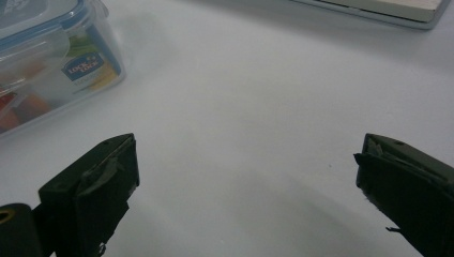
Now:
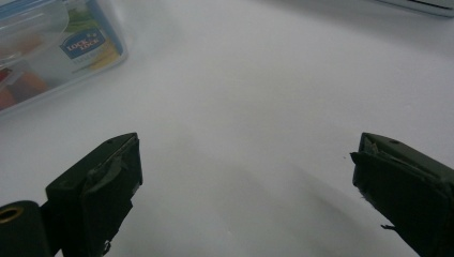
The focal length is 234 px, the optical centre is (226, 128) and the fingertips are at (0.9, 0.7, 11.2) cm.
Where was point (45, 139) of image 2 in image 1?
[47, 157]
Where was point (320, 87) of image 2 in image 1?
[309, 98]
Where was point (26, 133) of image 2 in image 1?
[29, 152]
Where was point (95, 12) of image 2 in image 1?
[95, 37]
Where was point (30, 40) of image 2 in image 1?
[34, 65]
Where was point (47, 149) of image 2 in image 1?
[49, 166]
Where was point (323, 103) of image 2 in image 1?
[312, 114]
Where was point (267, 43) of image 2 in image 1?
[257, 59]
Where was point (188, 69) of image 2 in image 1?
[183, 85]
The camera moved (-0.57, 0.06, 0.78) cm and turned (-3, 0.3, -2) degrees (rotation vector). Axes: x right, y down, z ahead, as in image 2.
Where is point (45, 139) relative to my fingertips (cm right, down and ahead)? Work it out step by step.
In image 1: (47, 157)
Lens distortion: small
Corrected for the turn = (47, 157) rotated by (3, -0.3, 2) degrees = (45, 138)
Shift in y = 138 - 139 = -1 px, too small to triangulate
Depth ≈ 16.9 cm
Right of the camera ≈ -13.3 cm
Down from the camera ≈ 0.8 cm
Offset = (right, down, depth) - fingertips = (-13.3, 0.8, 16.9) - (0.9, 0.7, 11.2) = (-14.2, 0.1, 5.7) cm
Between the fingers? no
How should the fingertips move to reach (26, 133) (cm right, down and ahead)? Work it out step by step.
In image 1: (29, 152)
Lens distortion: small
Corrected for the turn = (29, 152) rotated by (3, -0.3, 2) degrees = (27, 133)
Shift in x = 27 - 26 = 1 px, too small to triangulate
Depth ≈ 17.5 cm
Right of the camera ≈ -15.2 cm
Down from the camera ≈ 0.4 cm
Offset = (right, down, depth) - fingertips = (-15.2, 0.4, 17.5) - (0.9, 0.7, 11.2) = (-16.1, -0.3, 6.3) cm
Between the fingers? no
